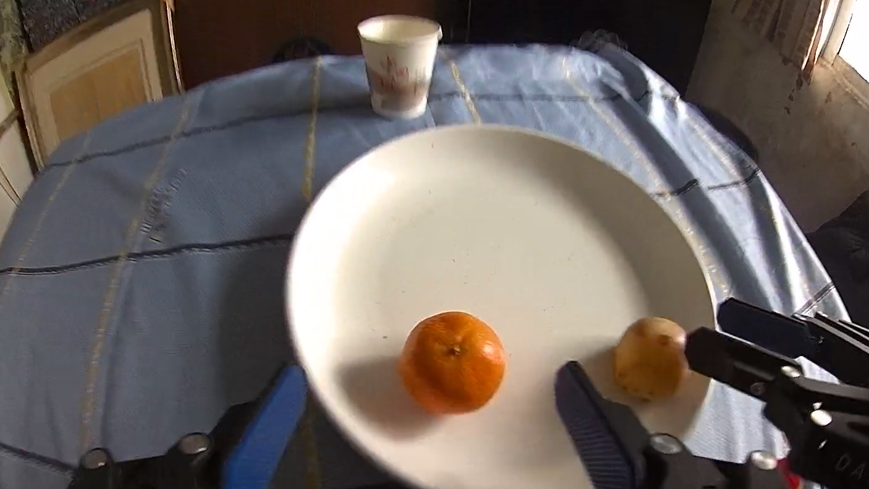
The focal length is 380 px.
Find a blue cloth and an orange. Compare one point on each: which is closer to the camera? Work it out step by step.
Blue cloth: at (126, 245), depth ≈ 23.3 cm
Orange: at (452, 361), depth ≈ 15.5 cm
Depths: 15.5 < 23.3
Closer to the camera: orange
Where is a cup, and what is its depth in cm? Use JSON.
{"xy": [399, 66], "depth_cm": 28.9}
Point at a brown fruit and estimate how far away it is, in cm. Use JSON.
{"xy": [648, 366], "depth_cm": 16.7}
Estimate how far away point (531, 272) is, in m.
0.24
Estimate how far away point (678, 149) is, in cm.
34.5
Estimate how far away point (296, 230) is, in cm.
25.0
